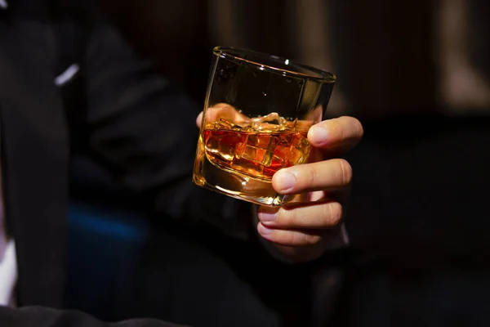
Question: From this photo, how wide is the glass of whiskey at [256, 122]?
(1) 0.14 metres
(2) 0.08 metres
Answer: 2

